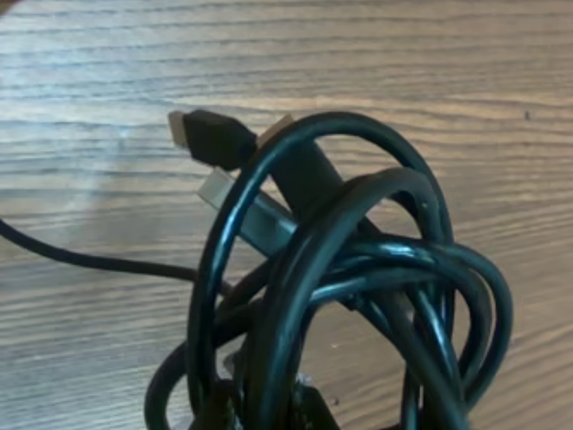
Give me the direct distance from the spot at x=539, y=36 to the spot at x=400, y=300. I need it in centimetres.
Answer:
33.4
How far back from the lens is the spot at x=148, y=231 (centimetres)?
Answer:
27.4
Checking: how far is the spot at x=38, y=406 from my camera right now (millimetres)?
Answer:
256
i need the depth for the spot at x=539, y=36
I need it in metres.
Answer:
0.384
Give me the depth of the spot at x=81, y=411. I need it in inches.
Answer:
10.4
